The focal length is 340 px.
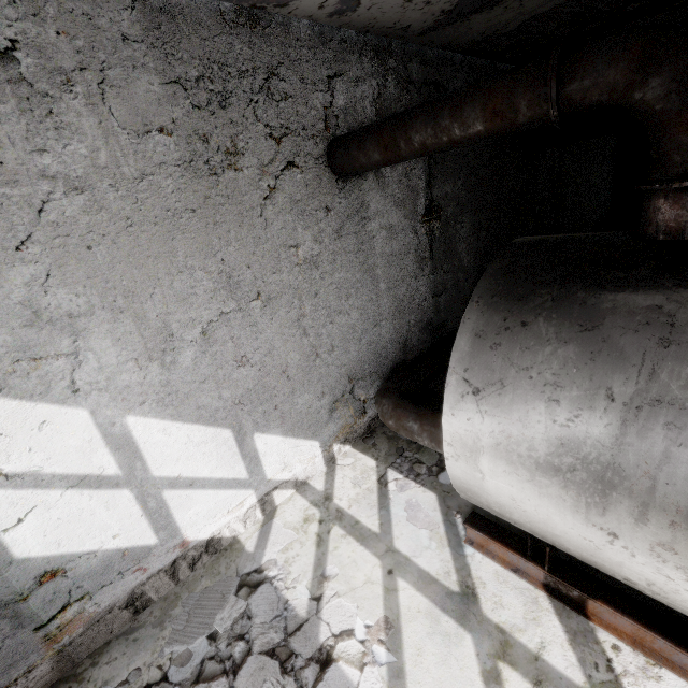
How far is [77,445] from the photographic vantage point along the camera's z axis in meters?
3.80

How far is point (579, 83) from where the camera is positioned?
3000 millimetres

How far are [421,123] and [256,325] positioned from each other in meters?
3.37

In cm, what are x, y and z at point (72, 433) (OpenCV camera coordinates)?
(-296, 98, 375)

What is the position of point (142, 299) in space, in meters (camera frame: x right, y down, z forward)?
(-2.34, -0.52, 3.99)

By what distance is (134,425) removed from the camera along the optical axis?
415 cm

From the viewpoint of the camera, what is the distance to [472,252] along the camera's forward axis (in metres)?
8.92

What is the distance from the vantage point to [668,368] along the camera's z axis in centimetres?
240

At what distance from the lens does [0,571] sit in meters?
3.52

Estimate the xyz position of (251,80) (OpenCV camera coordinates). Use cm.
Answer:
(-119, -338, 441)

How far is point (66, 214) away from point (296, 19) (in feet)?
13.1

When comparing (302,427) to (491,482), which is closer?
(491,482)

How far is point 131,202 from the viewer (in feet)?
12.3

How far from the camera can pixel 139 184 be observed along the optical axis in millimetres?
3781

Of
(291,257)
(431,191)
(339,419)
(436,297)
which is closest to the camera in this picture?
(291,257)

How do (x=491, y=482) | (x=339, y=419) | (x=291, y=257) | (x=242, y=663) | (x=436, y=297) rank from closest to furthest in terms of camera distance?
(x=491, y=482), (x=242, y=663), (x=291, y=257), (x=339, y=419), (x=436, y=297)

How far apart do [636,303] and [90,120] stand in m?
5.21

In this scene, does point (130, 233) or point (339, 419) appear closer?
point (130, 233)

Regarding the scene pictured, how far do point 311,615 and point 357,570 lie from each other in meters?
0.76

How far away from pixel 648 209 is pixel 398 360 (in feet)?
16.3

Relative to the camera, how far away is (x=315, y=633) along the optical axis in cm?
400

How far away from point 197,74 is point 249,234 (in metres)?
1.83

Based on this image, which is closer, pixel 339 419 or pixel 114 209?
pixel 114 209
